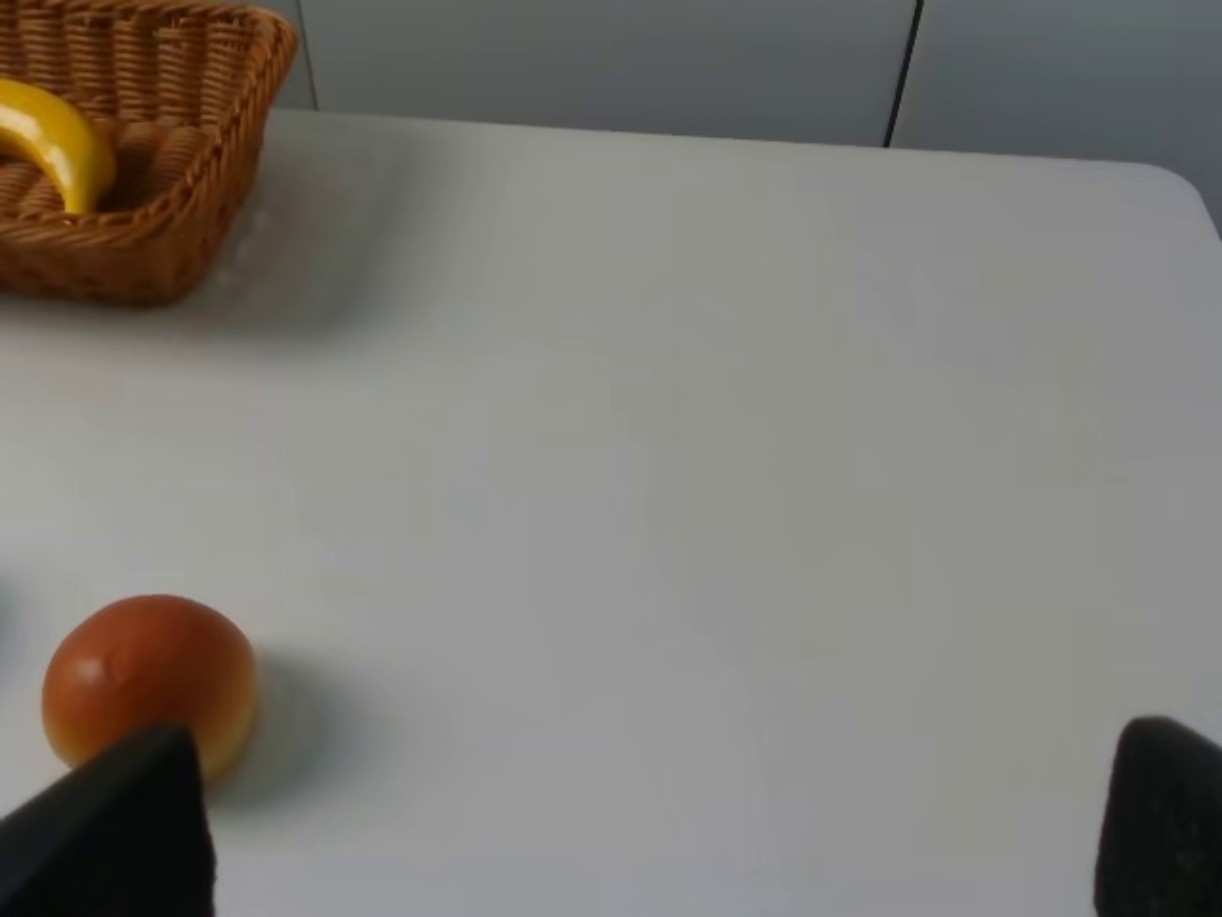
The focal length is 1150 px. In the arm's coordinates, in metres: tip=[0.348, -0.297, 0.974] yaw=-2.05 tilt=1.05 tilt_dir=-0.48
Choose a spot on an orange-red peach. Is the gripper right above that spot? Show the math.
Orange-red peach: pixel (149, 682)
Going straight down, the gripper lands: below the picture
Gap right in the picture ≈ -0.147 m
Gap up in the picture ≈ 0.121 m
Picture right, in the arm's axes = (cos(yaw), sin(yaw)) = (cos(-2.05), sin(-2.05)) = (-0.461, -0.887)
Picture up, in the arm's axes = (-sin(yaw), cos(yaw)) = (0.887, -0.461)
Move = gap right · picture right + gap up · picture up = -0.147 · (-0.461, -0.887) + 0.121 · (0.887, -0.461) = (0.175, 0.075) m
Goal = tip + move = (0.348, -0.297) + (0.175, 0.075) = (0.523, -0.222) m
Distance to move = √(0.175² + 0.075²) = 0.190 m
Lined up (within 0.02 m)? 0.190 ≥ 0.02, so no
